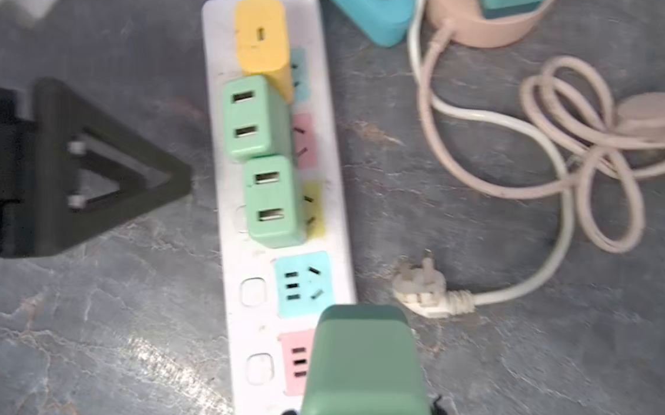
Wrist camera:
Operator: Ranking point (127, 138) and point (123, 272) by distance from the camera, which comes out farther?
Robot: point (123, 272)
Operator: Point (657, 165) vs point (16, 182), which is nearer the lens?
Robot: point (16, 182)
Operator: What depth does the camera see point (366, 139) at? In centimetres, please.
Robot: 28.4
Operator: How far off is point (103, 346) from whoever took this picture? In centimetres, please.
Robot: 27.1
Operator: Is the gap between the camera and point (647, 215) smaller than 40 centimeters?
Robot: yep
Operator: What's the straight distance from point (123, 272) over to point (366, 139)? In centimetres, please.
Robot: 18.9
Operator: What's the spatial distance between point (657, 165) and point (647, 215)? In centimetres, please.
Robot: 3.3
